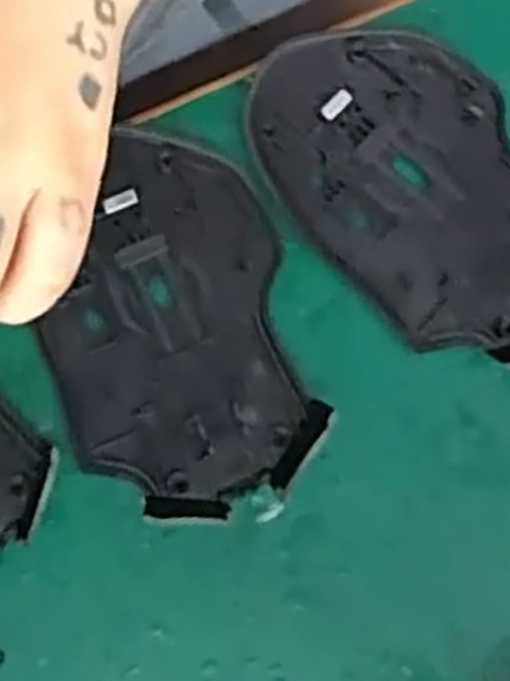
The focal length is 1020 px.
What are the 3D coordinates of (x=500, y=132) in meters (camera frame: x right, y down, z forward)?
(0.074, -0.063, 0.309)

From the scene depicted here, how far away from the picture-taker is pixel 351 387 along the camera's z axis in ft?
0.970

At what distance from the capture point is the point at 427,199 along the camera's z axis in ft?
0.999

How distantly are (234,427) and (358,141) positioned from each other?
0.306 ft

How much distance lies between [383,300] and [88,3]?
0.118 metres

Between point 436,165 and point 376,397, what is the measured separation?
0.072 metres

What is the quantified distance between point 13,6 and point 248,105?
0.272ft

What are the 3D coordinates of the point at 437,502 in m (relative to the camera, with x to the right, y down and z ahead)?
(0.050, 0.044, 0.294)

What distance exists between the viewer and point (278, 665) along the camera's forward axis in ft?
0.944

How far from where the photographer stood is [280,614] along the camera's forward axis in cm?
28.9

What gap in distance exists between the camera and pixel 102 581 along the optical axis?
0.287 meters

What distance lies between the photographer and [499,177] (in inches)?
12.07

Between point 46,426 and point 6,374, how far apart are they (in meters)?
0.019

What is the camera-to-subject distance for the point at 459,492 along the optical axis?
0.968 ft

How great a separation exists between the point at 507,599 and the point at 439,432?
0.157 feet

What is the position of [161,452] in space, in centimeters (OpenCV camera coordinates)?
(-2.7, 3.1, 29.0)

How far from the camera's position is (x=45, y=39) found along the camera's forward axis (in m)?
0.258

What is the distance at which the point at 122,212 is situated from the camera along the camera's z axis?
0.297 meters
